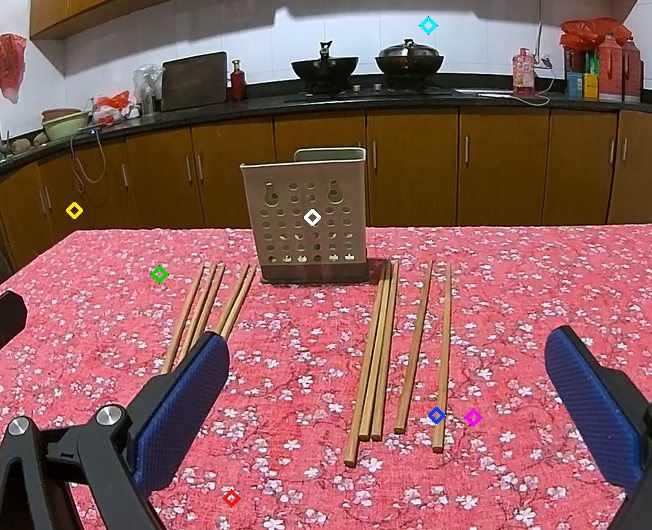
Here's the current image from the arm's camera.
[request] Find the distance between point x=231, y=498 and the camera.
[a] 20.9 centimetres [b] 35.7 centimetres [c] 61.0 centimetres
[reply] a
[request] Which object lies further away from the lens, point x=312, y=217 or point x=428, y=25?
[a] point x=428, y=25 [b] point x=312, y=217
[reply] a
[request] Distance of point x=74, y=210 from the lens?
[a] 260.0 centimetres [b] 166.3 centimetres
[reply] b
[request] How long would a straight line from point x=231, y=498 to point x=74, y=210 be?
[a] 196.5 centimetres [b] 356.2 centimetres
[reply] a
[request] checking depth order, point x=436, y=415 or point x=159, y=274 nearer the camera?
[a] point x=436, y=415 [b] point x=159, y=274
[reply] a
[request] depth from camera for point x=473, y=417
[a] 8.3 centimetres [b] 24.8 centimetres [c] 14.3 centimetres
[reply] b
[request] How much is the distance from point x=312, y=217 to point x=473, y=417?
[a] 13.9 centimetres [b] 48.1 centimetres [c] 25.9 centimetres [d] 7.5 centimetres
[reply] c
